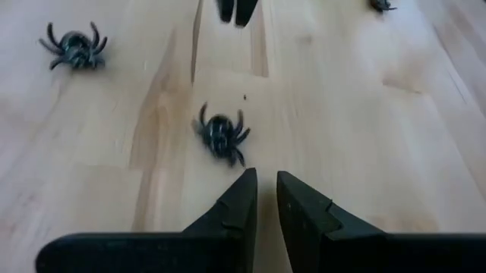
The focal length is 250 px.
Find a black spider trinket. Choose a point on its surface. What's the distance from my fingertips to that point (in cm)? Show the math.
Where the fingertips would meet: pixel (267, 181), depth ≈ 11.0 cm
Black spider trinket: pixel (220, 136), depth ≈ 11.3 cm
Ahead = object depth − fingertip depth = 11.3 − 11.0 = 0.3 cm
Right of the fingertips ≈ -2.1 cm
Down from the fingertips ≈ -2.0 cm
Total distance = √(ahead² + right² + down²) = √(0.3² + (-2.1)² + (-2.0)²) = 2.9 cm
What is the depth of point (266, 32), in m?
0.17
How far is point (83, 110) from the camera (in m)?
0.11
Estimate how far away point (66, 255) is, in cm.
3.6
